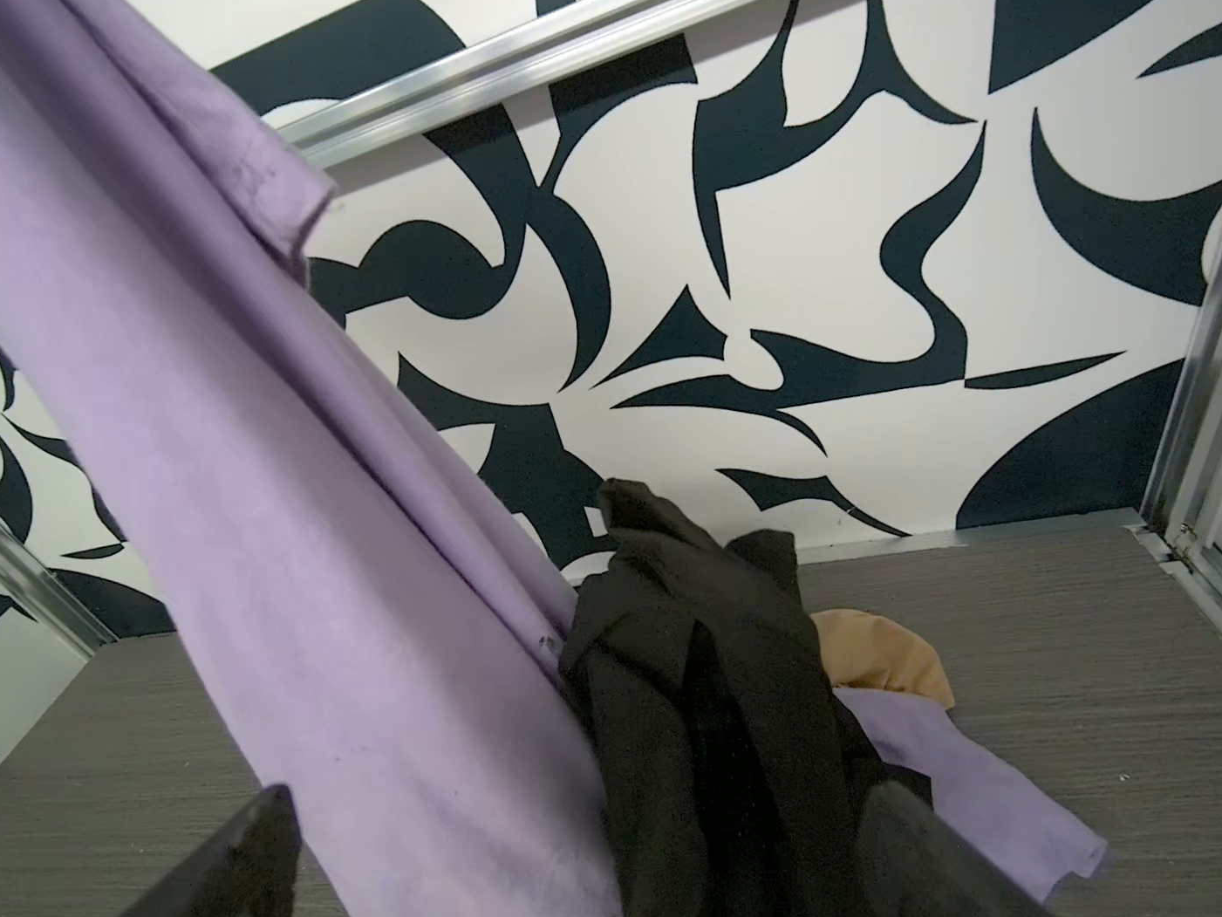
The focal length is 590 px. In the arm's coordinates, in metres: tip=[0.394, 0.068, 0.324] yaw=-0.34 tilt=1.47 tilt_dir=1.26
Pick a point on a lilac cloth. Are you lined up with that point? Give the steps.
Lilac cloth: pixel (1003, 815)
Spot straight below the gripper: below the picture
Error right in the picture ≈ 0.153 m
Error up in the picture ≈ 0.122 m
Picture right, in the arm's axes = (cos(yaw), sin(yaw)) = (cos(-0.34), sin(-0.34)) = (0.943, -0.333)
Picture up, in the arm's axes = (-sin(yaw), cos(yaw)) = (0.333, 0.943)
Move = error right × picture right + error up × picture up = 0.153 × (0.943, -0.333) + 0.122 × (0.333, 0.943) = (0.185, 0.064) m
New position = tip + move = (0.394, 0.068) + (0.185, 0.064) = (0.579, 0.132) m
Length of the move = √(0.185² + 0.064²) = 0.196 m
Lined up (within 0.02 m)? 0.196 ≥ 0.02, so no
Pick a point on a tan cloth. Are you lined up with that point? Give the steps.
Tan cloth: pixel (876, 655)
Spot straight below the gripper: below the picture
Error right in the picture ≈ 0.125 m
Error up in the picture ≈ 0.219 m
Picture right, in the arm's axes = (cos(yaw), sin(yaw)) = (cos(-0.34), sin(-0.34)) = (0.943, -0.333)
Picture up, in the arm's axes = (-sin(yaw), cos(yaw)) = (0.333, 0.943)
Move = error right × picture right + error up × picture up = 0.125 × (0.943, -0.333) + 0.219 × (0.333, 0.943) = (0.191, 0.165) m
New position = tip + move = (0.394, 0.068) + (0.191, 0.165) = (0.585, 0.233) m
Length of the move = √(0.191² + 0.165²) = 0.252 m
Lined up (within 0.02 m)? 0.252 ≥ 0.02, so no
